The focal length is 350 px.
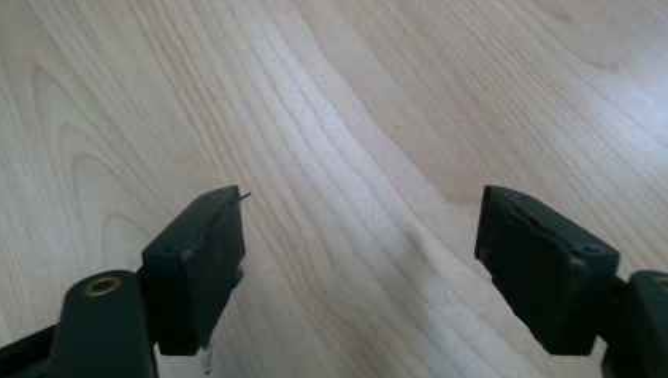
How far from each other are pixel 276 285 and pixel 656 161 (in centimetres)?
17.3

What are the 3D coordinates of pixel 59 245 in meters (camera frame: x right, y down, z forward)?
(-0.105, 0.022, 0.130)

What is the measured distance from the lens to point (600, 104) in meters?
0.159

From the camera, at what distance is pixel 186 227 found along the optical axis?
0.240ft

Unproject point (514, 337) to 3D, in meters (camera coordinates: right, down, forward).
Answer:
(0.068, 0.056, 0.130)

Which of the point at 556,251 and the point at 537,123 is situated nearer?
the point at 556,251

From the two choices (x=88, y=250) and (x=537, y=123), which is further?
(x=537, y=123)

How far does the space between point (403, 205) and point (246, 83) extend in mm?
86

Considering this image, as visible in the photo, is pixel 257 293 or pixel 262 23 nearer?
pixel 257 293

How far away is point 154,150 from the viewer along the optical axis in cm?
14.2

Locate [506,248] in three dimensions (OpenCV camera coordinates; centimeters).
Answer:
(4.3, 1.5, 8.5)

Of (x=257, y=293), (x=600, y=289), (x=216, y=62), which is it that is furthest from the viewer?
(x=216, y=62)

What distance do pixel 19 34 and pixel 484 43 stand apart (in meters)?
0.213

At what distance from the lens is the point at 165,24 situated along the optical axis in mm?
158

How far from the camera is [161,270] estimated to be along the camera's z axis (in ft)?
0.212

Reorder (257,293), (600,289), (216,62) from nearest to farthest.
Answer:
(600,289) → (257,293) → (216,62)

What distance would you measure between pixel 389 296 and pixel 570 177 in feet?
0.311

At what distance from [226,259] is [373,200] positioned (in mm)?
73

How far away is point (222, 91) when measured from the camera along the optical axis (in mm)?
150

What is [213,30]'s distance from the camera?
158 mm

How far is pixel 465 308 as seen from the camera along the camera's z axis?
0.433ft

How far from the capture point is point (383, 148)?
147 millimetres
